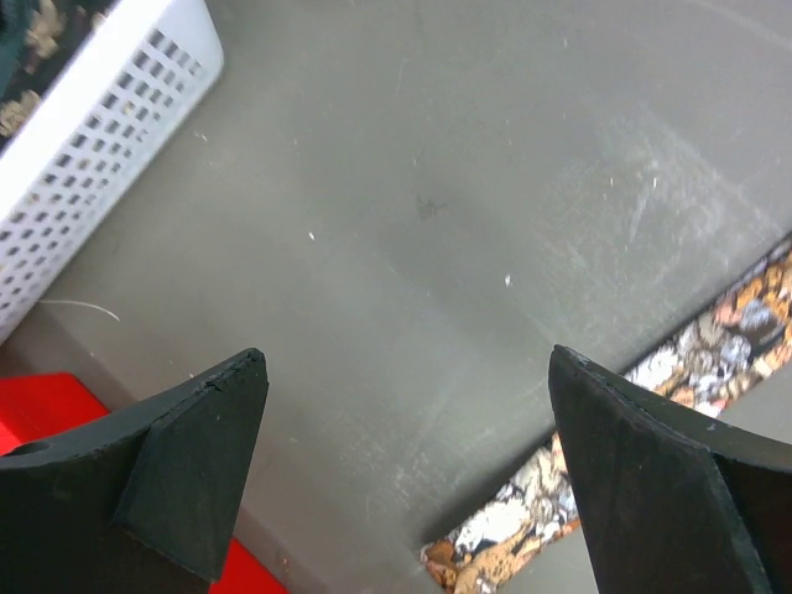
### need to line the fingers up with the fabric at column 733, row 347, which way, left or right?
A) right B) left
A)

### Please estimate how far the fabric at column 733, row 347 lies ahead of the gripper tips along its pointing axis.
A) 1 inch B) 2 inches
B)

